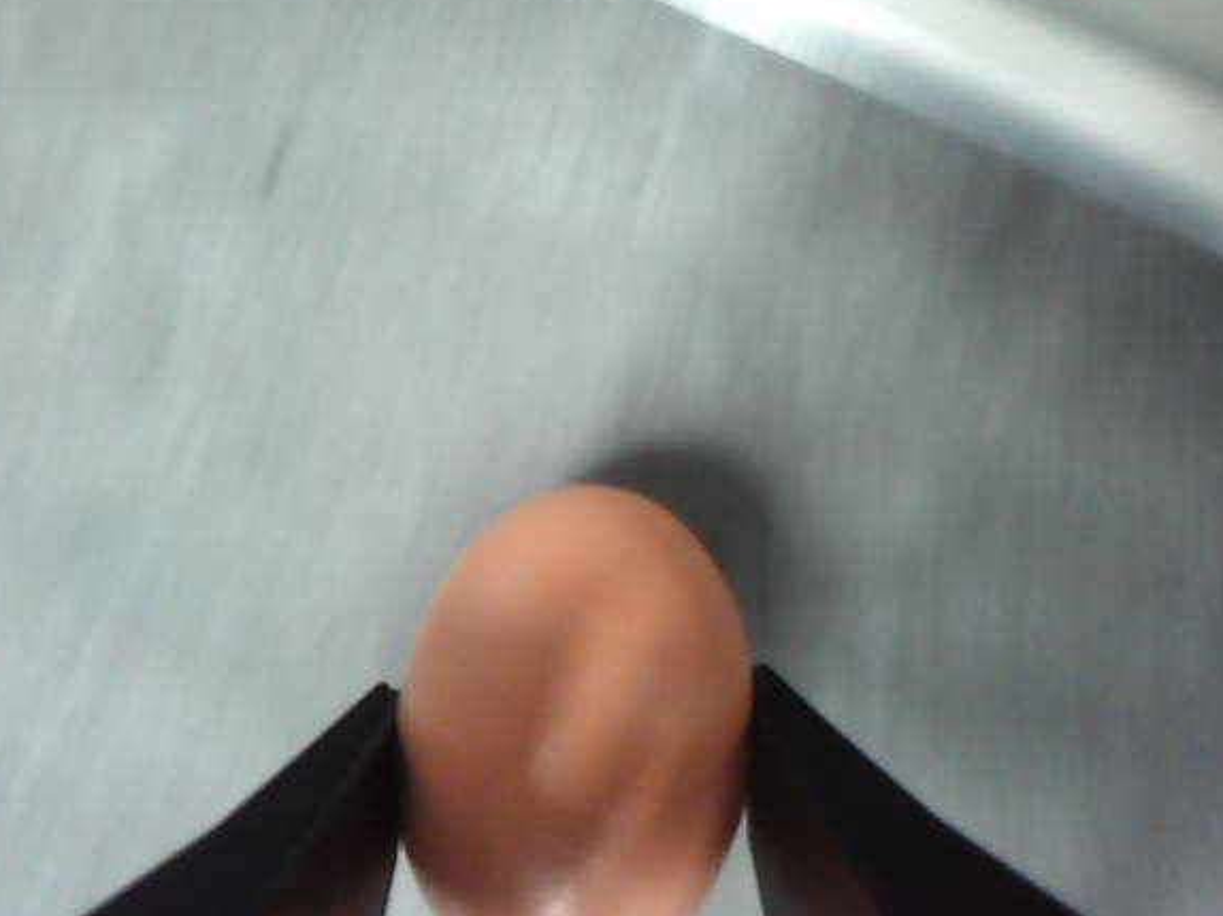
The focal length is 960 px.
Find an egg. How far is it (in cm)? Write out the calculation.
Position in the image: (578, 687)
Edges: (401, 738), (744, 738)
Size in the image = 744 - 401 = 343 px
Real size: about 3.6 cm
Depth = focal length * real size / size in the image = 960 * 3.6 / 343 = 10.1 cm
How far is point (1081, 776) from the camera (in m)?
0.131
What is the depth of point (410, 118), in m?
0.144
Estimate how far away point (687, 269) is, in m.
0.138
